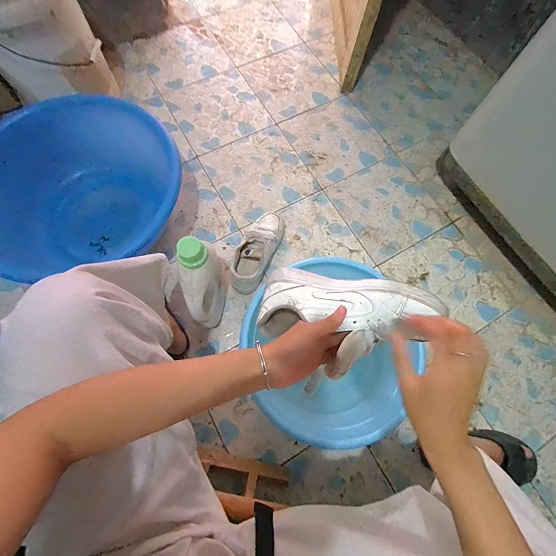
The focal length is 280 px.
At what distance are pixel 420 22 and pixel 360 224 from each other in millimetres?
963

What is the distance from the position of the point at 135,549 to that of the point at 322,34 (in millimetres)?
1545

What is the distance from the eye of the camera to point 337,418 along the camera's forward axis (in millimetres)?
648

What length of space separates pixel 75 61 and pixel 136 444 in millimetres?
998

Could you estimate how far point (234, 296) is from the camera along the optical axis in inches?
31.48

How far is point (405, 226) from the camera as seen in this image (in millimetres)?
891

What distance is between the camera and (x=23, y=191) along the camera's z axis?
0.829 m

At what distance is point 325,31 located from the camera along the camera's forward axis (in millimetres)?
1131

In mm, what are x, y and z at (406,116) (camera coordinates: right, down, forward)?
(472, -593, 1045)

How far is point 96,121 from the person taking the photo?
882mm

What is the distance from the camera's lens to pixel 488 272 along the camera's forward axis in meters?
0.854

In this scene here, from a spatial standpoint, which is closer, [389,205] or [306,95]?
[389,205]

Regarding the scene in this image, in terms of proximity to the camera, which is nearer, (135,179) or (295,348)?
(295,348)

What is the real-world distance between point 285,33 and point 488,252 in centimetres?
111.5

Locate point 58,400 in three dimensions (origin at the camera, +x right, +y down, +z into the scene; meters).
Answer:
(-0.193, 0.108, 0.251)

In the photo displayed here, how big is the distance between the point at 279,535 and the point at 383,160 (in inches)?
39.71

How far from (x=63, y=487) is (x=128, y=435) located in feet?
0.387

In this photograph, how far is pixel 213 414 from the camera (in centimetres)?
70.5

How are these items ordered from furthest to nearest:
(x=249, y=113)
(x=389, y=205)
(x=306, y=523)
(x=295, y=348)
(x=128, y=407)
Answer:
(x=249, y=113) > (x=389, y=205) > (x=306, y=523) > (x=295, y=348) > (x=128, y=407)

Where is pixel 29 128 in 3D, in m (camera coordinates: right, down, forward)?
(-0.671, -0.404, 0.768)

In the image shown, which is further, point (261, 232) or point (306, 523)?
point (261, 232)

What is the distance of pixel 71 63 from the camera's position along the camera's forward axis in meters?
0.789

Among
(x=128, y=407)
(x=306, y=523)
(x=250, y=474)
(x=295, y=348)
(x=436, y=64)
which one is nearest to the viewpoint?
(x=128, y=407)
